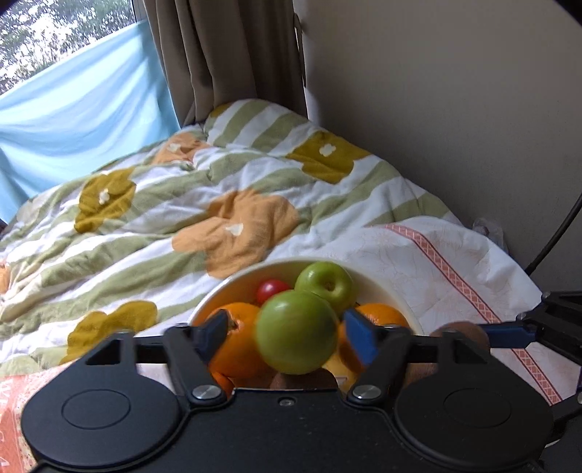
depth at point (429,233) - 11.5in
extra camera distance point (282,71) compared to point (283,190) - 16.2in
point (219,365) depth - 7.2in
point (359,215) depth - 22.2in
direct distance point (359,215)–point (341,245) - 10.6in
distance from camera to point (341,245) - 12.6in
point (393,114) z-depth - 31.2in
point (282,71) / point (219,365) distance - 50.0in
